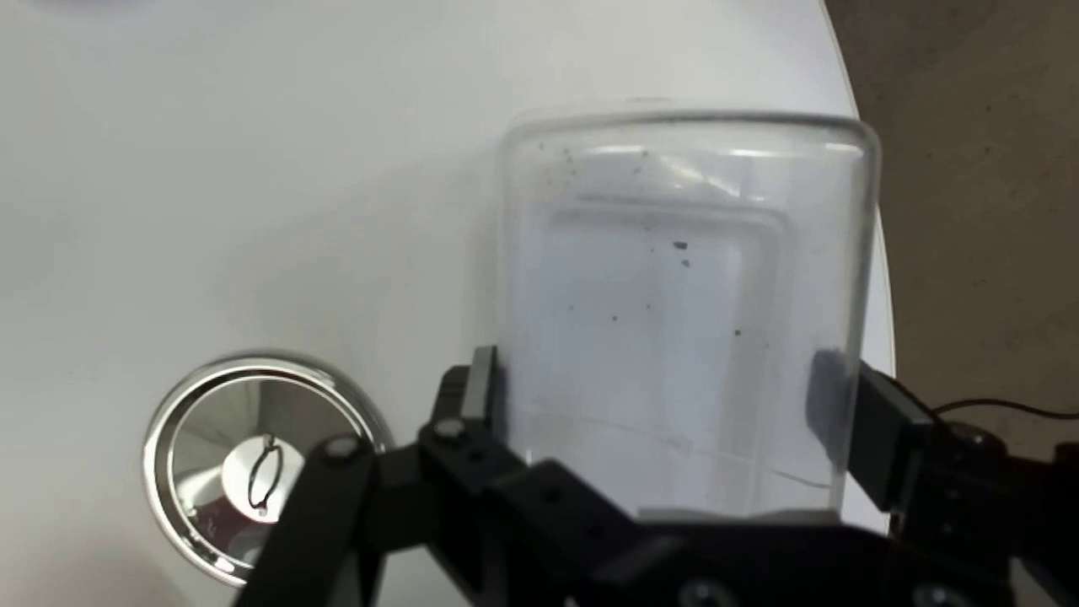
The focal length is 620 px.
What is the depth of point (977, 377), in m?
0.937
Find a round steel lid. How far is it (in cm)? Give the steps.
Position in the image: (256, 407)
Endpoints: (162, 529), (330, 370)
Size in pixels = √((330 - 162)² + (529 - 370)²) = 231 px
Physical size ≈ 9.7 cm
Distance = focal length · physical size / size in pixels = 620 · 9.7 / 231 = 26.0 cm
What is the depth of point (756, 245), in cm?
18.8
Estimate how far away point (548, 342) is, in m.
0.205
